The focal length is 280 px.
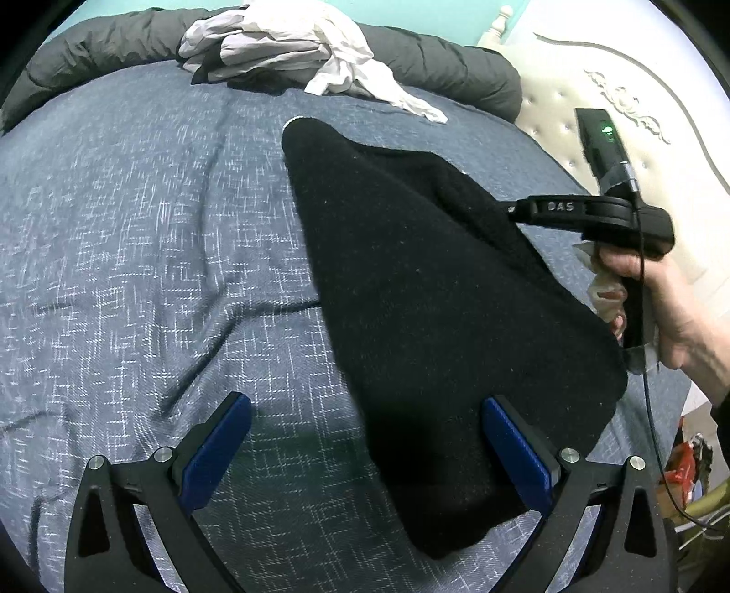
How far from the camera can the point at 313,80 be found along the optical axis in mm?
376

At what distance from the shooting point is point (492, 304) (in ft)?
0.50

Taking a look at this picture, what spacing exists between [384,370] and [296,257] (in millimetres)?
97

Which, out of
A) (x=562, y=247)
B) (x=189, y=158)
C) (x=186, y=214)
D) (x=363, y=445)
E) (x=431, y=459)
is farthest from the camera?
(x=562, y=247)

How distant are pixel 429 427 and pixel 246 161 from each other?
25.6 centimetres

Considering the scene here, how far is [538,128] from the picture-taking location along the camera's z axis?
0.72 metres

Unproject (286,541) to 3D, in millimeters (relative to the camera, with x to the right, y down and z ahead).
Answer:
(-37, 107, 95)

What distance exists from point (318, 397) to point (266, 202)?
150mm

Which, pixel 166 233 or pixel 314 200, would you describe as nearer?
pixel 166 233

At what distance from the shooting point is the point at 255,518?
9.7cm

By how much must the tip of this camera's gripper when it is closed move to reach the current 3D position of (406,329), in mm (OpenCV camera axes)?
(22, -26, 13)

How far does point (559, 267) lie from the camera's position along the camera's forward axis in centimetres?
31.4

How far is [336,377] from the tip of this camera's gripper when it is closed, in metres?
0.03

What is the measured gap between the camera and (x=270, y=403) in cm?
13.5

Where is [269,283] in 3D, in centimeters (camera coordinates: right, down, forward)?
(-5.9, -1.7, 16.7)

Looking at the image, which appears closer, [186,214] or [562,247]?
[186,214]

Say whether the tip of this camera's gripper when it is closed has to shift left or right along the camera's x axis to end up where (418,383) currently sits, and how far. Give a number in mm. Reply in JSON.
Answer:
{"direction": "right", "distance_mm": 25}

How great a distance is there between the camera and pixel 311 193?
195 mm

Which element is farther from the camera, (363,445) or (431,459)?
(363,445)

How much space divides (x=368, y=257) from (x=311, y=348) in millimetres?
63

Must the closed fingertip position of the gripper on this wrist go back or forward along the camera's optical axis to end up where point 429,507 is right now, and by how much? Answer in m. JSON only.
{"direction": "back", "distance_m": 0.025}

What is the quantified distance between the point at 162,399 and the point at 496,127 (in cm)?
101.1

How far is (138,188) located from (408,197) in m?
0.22

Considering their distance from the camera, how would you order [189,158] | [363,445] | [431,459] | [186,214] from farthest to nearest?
[189,158]
[186,214]
[363,445]
[431,459]

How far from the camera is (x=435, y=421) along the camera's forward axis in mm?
118

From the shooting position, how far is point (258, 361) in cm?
14.4

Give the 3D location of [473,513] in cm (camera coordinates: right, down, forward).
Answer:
(4.9, 9.3, 9.7)
